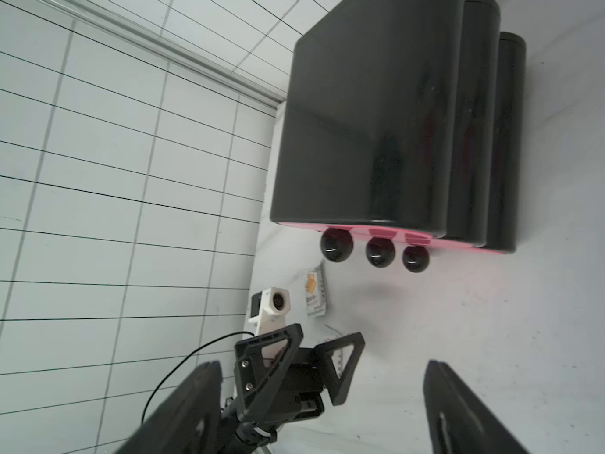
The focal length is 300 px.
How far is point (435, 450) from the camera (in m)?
0.090
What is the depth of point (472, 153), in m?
0.230
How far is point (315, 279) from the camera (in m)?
0.542
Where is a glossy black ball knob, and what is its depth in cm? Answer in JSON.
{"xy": [335, 241], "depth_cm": 27.5}
